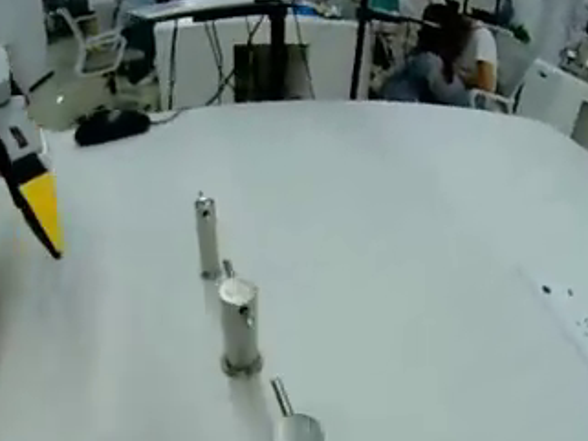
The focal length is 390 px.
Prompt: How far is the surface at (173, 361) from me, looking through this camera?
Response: Approximately 22.2 centimetres.

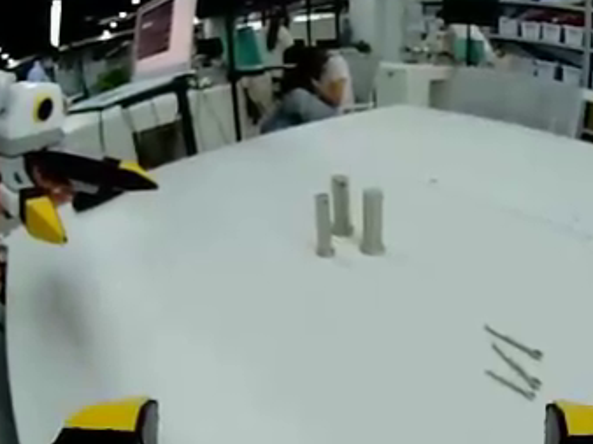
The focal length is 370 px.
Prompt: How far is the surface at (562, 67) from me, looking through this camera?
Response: Approximately 377.7 centimetres.

